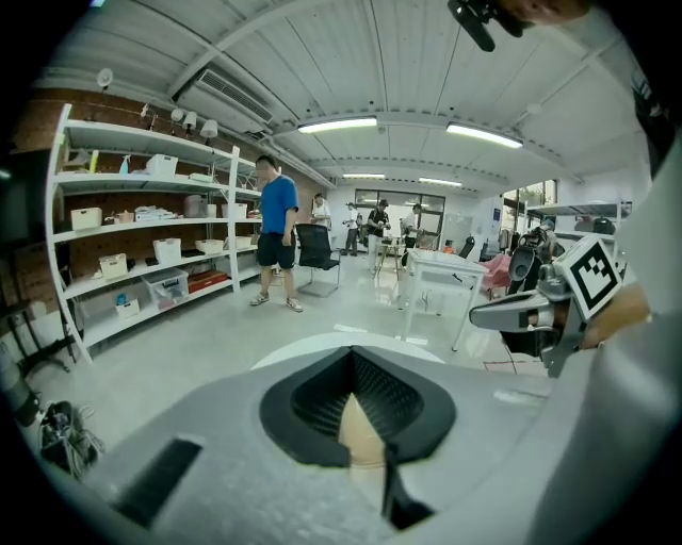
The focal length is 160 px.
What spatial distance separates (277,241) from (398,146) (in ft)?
10.46

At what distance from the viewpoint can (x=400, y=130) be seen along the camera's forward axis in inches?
88.10

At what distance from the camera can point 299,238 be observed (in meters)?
2.04

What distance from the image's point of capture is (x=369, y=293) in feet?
7.88

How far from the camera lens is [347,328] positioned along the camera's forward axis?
5.036 feet

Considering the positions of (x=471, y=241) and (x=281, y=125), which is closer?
(x=281, y=125)

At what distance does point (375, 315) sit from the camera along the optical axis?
1.81 metres

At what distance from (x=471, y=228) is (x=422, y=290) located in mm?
5172

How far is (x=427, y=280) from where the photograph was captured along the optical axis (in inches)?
51.21

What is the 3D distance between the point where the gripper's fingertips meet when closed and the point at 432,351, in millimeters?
1541

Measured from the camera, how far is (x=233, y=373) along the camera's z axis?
0.86m

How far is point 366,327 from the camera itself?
158.0 cm

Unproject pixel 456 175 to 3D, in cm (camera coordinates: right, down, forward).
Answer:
(281.6, -238.1, 325.7)

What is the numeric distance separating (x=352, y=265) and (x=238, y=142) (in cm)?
342.9

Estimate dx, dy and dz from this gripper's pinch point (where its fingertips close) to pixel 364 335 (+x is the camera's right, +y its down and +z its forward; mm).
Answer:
(49, 141, 334)

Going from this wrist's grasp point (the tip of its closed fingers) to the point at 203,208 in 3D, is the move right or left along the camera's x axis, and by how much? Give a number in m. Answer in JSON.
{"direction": "left", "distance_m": 1.615}

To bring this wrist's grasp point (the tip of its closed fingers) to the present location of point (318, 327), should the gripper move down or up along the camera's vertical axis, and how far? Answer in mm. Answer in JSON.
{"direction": "down", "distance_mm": 517}

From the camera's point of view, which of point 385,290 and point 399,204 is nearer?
point 385,290

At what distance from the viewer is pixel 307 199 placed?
14.799 feet

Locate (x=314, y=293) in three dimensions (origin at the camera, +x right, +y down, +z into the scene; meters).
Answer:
(-0.419, 0.338, 2.188)

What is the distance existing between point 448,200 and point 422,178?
157.9 cm

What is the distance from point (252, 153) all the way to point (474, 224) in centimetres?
648.0

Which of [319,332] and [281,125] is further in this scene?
[281,125]

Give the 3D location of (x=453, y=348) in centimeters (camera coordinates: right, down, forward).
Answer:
(100.6, 74.5, 124.5)

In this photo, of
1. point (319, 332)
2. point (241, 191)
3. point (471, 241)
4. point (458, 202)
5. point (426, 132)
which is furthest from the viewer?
point (458, 202)

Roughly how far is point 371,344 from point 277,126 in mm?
3581

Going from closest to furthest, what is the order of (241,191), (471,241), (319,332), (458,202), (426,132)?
(319,332), (241,191), (426,132), (471,241), (458,202)
